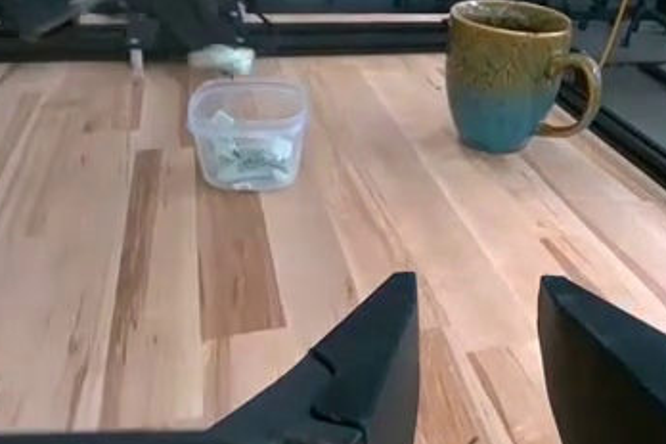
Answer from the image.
distance from fingertips to the mug @ (513, 58)?
A. 0.037 m
B. 0.179 m
C. 0.393 m
D. 0.081 m
=> C. 0.393 m
